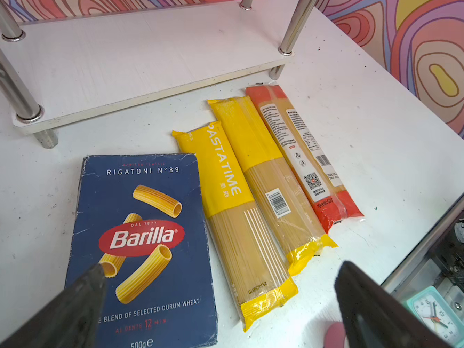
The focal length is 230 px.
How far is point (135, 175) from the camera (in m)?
0.291
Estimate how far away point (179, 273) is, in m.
0.243
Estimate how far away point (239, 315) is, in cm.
28.1
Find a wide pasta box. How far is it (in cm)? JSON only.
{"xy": [139, 229], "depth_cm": 25.7}
